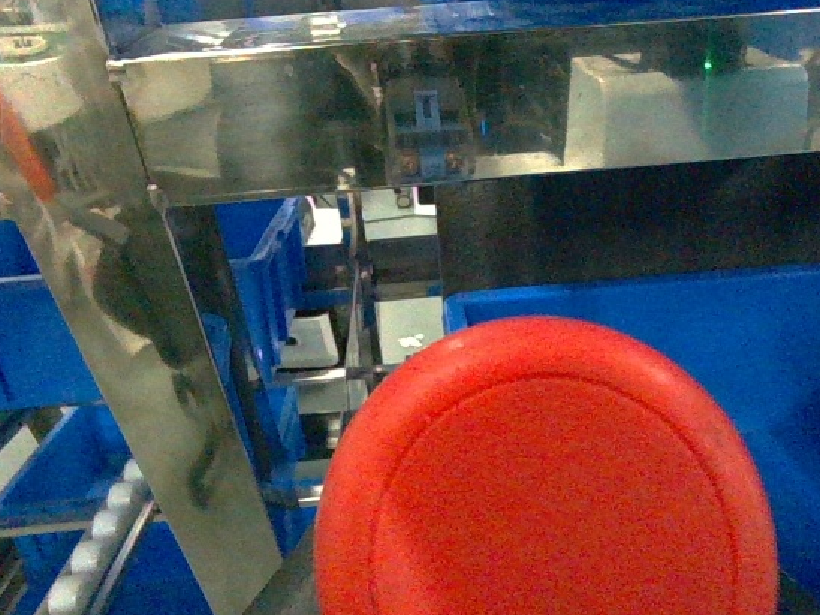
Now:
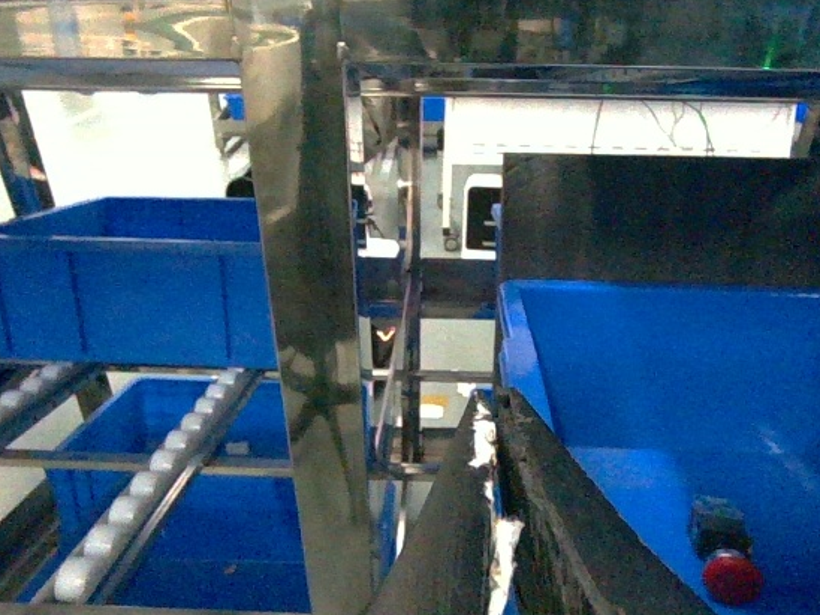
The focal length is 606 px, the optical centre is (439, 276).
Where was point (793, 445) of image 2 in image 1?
[759, 422]
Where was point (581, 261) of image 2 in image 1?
[528, 263]
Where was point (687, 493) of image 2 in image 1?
hidden
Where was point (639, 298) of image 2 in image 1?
[592, 300]
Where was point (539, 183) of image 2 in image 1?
[472, 189]
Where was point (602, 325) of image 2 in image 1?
hidden
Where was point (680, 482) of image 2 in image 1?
hidden
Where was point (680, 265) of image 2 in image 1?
[631, 258]
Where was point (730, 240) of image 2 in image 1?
[682, 226]
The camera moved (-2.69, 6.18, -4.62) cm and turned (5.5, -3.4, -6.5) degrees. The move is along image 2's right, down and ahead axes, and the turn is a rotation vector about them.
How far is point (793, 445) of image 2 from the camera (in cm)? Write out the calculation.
Same point in image 1: (759, 422)
Lens distortion: small
Without the rotation = (759, 422) rotated by (-5.5, 3.4, 6.5) degrees = (794, 532)
Disparity in y = 532 - 445 = 87 px
Pixels from centre = 532 - 276 = 256 px
Depth = (focal length × move down - pixels from centre × move ahead) / disparity = (606 × 6.18 - 256 × (-4.62)) / 87 = (3745.08 - (-1182.72)) / 87 = 4927.8 / 87 = 56.6 cm
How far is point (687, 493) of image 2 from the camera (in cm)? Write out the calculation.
Same point in image 1: hidden, so can't triangulate
Estimated depth ≈ 52.2 cm
